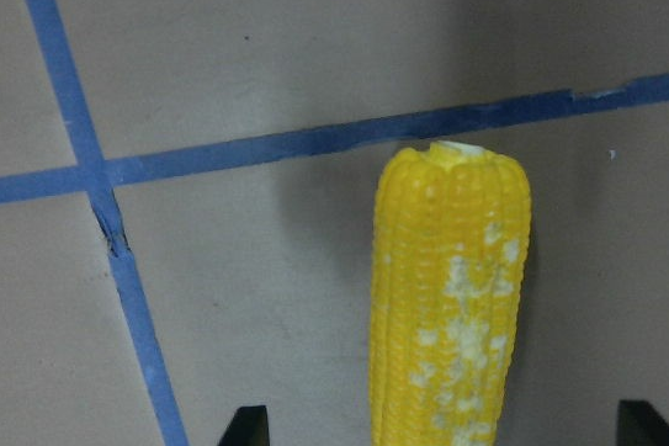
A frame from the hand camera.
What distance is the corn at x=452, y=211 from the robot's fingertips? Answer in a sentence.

The distance separating the corn at x=452, y=211 from the fingertips is 0.06 m.

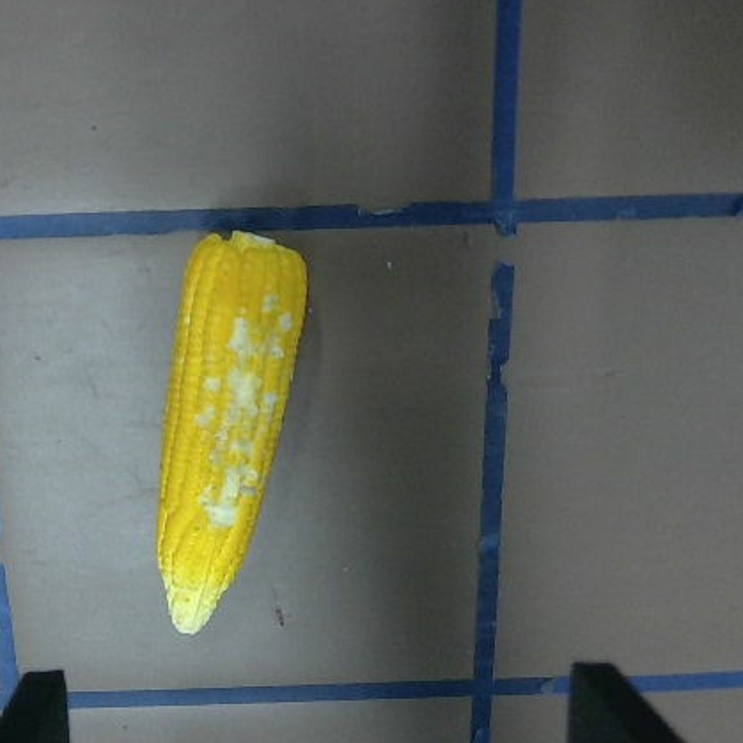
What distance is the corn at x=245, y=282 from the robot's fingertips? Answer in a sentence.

The distance separating the corn at x=245, y=282 from the fingertips is 0.17 m.

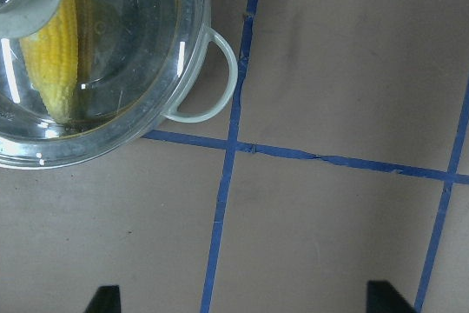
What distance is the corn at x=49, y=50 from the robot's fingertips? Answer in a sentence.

The distance separating the corn at x=49, y=50 from the fingertips is 0.25 m.

